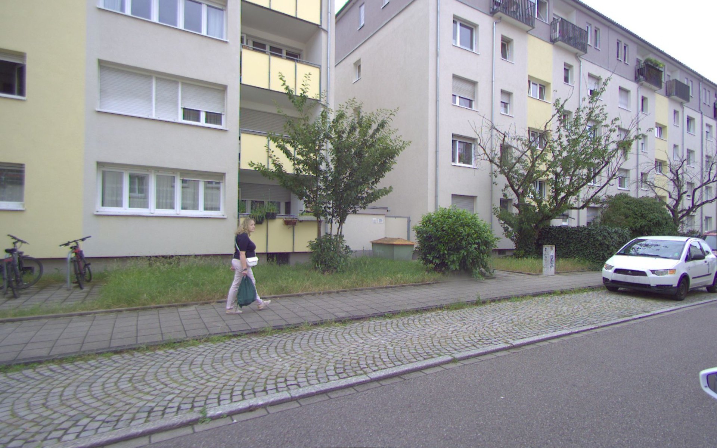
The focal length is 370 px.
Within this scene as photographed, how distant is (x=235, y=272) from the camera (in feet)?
20.0

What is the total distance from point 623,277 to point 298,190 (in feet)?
28.7

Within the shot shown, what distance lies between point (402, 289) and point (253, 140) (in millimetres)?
7455

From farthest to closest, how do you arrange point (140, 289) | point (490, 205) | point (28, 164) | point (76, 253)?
point (490, 205) > point (28, 164) > point (76, 253) > point (140, 289)

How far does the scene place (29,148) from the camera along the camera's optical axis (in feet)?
31.4

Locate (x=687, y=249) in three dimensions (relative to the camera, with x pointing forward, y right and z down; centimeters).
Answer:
(956, 848, 58)

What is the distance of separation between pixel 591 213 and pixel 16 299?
23.9m

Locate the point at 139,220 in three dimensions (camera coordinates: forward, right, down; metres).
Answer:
(10.82, -6.53, -0.19)

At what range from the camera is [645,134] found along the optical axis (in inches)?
1106

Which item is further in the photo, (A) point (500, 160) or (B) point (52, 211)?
(A) point (500, 160)

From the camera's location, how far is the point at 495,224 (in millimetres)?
19076

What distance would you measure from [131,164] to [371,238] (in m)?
8.79

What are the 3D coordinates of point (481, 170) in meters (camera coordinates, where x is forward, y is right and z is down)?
(18.51, 6.06, -2.75)

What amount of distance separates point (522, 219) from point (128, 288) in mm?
13976

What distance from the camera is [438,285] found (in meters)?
9.30

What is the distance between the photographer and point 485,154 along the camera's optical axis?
1570cm

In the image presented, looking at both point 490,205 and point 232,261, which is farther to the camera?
point 490,205

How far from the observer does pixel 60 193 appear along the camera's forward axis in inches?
388

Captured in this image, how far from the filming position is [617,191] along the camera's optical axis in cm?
2320

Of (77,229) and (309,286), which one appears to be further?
(77,229)

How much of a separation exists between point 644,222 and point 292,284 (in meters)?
22.6

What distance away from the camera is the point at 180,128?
11.4 meters

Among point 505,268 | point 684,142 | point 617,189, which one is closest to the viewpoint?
point 505,268
